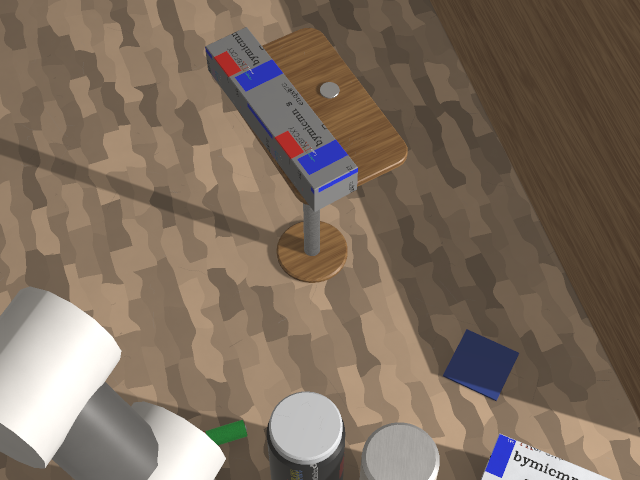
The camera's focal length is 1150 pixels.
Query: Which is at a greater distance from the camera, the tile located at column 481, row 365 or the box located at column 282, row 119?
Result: tile
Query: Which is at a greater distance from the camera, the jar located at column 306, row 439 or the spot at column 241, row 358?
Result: spot at column 241, row 358
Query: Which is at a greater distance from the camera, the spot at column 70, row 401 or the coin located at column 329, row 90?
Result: coin located at column 329, row 90
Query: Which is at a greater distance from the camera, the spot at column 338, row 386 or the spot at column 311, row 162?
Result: spot at column 338, row 386
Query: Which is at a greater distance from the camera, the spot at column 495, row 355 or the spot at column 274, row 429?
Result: spot at column 495, row 355
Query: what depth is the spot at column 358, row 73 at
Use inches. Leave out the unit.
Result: 57.9
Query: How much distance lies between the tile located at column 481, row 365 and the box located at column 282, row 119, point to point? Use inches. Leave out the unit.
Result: 15.1
